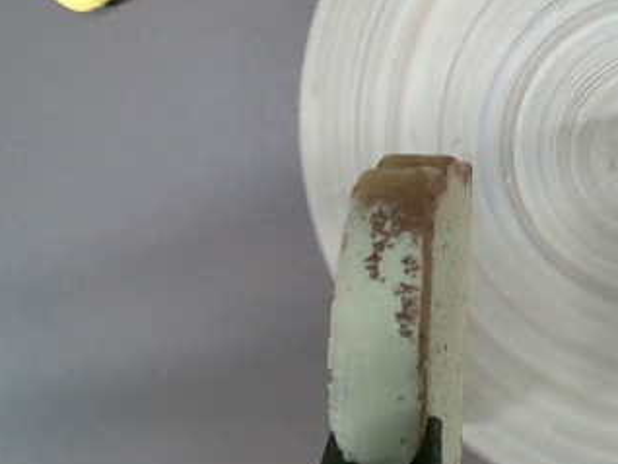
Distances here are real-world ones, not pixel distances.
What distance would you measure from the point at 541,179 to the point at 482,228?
35 millimetres

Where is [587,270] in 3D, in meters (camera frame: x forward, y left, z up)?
(0.314, -0.121, -0.017)

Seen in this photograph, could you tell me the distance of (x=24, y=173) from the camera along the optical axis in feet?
1.631

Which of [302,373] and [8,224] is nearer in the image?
[302,373]

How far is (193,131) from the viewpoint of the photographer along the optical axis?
0.417 metres

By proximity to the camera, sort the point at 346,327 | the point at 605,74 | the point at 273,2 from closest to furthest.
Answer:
the point at 346,327, the point at 605,74, the point at 273,2

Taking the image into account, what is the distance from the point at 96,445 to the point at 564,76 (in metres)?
0.399

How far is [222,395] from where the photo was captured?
463 millimetres

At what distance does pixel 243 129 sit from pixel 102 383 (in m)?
0.214

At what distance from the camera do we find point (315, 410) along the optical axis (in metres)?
0.429

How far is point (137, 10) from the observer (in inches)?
16.29

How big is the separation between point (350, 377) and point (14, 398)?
1.598 ft

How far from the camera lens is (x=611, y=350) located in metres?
0.314

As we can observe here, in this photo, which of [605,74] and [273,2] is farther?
[273,2]

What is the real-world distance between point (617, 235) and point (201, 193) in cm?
22.5

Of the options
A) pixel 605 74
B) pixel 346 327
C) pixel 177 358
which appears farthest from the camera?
pixel 177 358

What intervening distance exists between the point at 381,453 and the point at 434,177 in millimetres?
51

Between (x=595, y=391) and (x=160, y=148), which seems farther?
(x=160, y=148)

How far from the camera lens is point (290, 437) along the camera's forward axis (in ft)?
1.460

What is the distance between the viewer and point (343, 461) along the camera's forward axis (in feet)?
0.470

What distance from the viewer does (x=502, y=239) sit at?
0.330m

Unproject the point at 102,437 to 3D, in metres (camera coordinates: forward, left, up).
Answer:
(0.531, 0.133, -0.135)

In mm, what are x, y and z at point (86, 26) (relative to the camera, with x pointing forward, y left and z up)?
(436, 122, 115)
